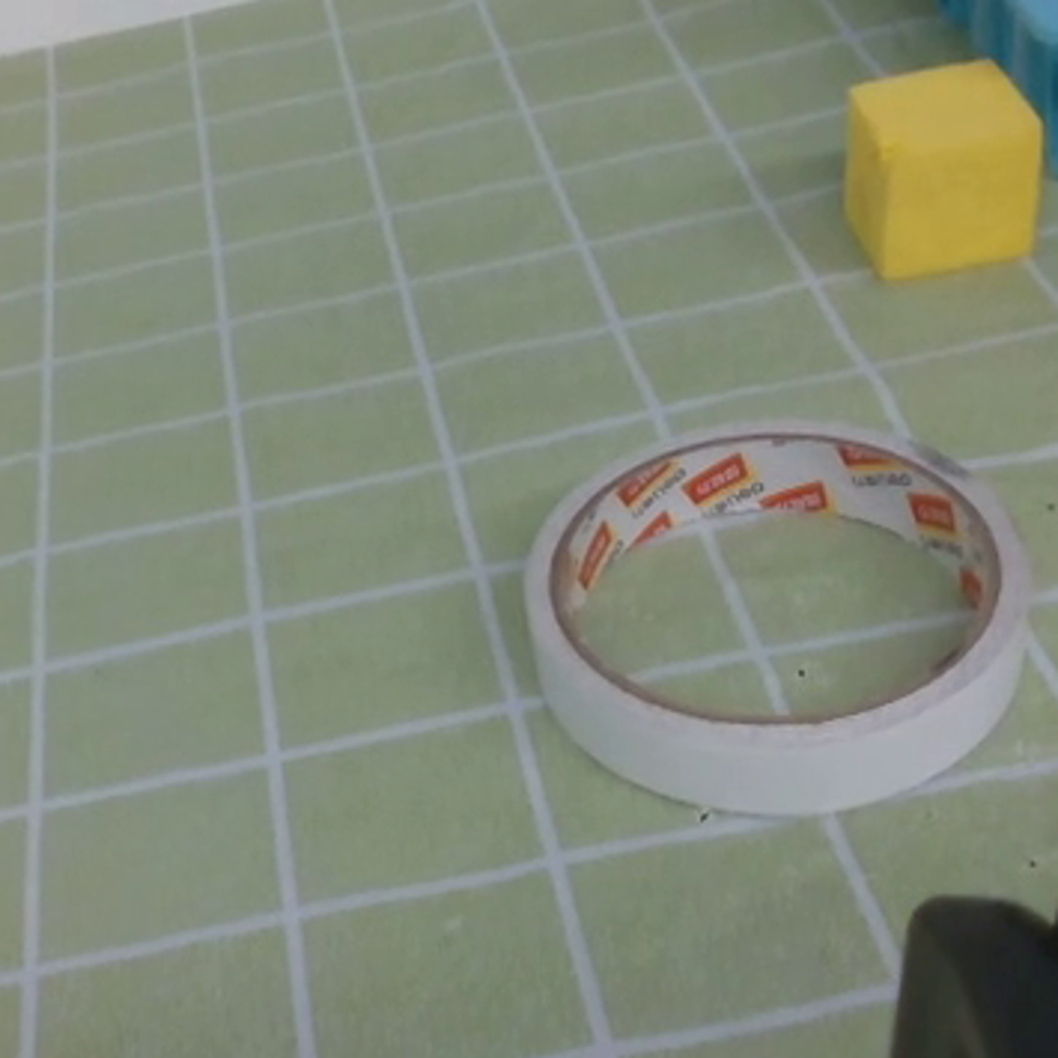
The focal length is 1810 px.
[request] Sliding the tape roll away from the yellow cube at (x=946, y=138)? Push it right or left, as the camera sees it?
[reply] left
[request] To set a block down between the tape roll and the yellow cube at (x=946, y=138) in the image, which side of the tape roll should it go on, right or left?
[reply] right
